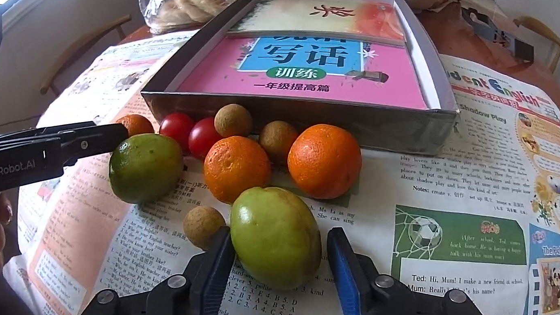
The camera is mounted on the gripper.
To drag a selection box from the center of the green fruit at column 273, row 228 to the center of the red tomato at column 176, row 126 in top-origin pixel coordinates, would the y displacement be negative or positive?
negative
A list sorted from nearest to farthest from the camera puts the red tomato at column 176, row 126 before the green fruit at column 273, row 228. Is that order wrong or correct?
wrong
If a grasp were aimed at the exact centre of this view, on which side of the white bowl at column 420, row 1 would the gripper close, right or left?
left
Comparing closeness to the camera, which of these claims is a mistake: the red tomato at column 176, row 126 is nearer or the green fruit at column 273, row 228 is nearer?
the red tomato is nearer
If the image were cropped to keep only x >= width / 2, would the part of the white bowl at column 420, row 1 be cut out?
no
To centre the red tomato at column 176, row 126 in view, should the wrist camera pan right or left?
left
